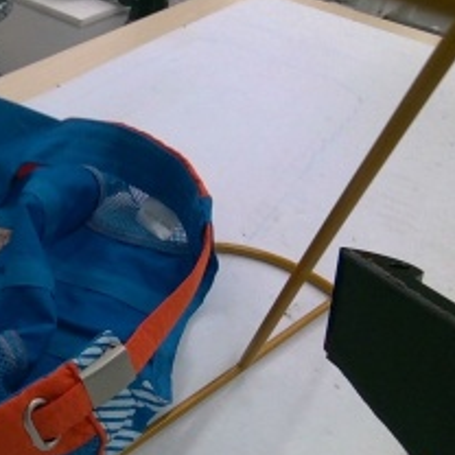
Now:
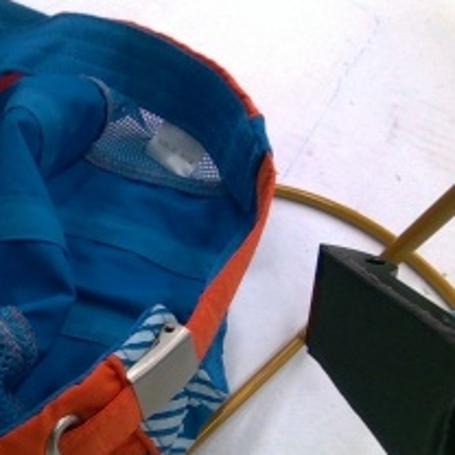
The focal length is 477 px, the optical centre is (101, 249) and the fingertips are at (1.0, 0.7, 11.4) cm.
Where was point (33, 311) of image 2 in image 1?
[26, 334]
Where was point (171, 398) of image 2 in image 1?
[116, 396]
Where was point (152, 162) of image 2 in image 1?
[139, 228]
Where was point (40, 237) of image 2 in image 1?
[35, 283]
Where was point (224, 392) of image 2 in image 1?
[165, 400]
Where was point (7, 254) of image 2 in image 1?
[14, 295]
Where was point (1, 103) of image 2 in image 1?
[21, 186]
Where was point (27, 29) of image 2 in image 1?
[44, 131]
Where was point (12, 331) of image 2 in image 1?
[10, 345]
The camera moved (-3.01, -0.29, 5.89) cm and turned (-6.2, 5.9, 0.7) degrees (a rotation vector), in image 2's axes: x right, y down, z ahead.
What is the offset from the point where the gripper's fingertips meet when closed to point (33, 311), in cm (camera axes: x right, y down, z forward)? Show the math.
Same point in image 1: (26, 334)
Lens distortion: small
Without the rotation = (26, 334) rotated by (6.2, -5.9, -0.7) degrees = (-23, 284)
Shift in x = -23 - 33 = -56 px
Pixels from centre = -23 - 101 = -124 px
Depth = (focal length * move right - pixels from centre * move ahead) / shift = (477 * (-3.01) - (-124) * 5.89) / (-56) = (-1435.77 - (-730.36)) / (-56) = -705.41 / (-56) = 12.6 cm
Right of the camera = (x - centre x) * depth / focal length = (33 - 101) * 12.6 / 477 = -1.8 cm
Down from the camera = (y - centre y) * depth / focal length = (311 - 249) * 12.6 / 477 = 1.6 cm
Offset = (right, down, depth) - fingertips = (-1.8, 1.6, 12.6) - (1.0, 0.7, 11.4) = (-2.8, 0.9, 1.2) cm
Between the fingers? maybe
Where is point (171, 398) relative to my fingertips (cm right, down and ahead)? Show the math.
Same point in image 1: (116, 396)
Lens distortion: small
Without the rotation = (116, 396) rotated by (6.2, -5.9, -0.7) degrees = (68, 341)
Shift in x = 68 - 171 = -103 px
Pixels from centre = 68 - 101 = -33 px
Depth = (focal length * move right - pixels from centre * move ahead) / shift = (477 * (-3.01) - (-33) * 5.89) / (-103) = (-1435.77 - (-194.37)) / (-103) = -1241.4 / (-103) = 12.1 cm
Right of the camera = (x - centre x) * depth / focal length = (171 - 101) * 12.1 / 477 = 1.8 cm
Down from the camera = (y - centre y) * depth / focal length = (398 - 249) * 12.1 / 477 = 3.8 cm
Offset = (right, down, depth) - fingertips = (1.8, 3.8, 12.1) - (1.0, 0.7, 11.4) = (0.8, 3.1, 0.7) cm
Between the fingers? no
